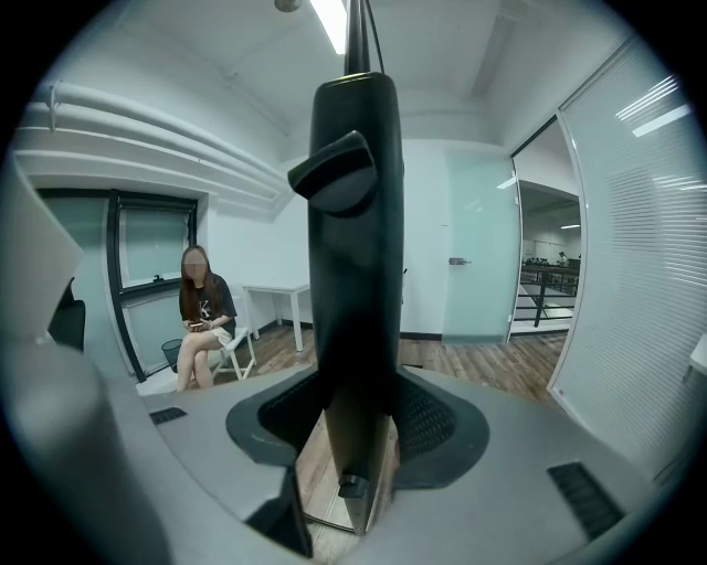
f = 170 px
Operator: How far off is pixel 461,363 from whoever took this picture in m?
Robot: 1.44
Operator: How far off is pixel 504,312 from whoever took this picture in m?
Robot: 1.59
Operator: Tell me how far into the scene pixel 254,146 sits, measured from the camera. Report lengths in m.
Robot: 1.61
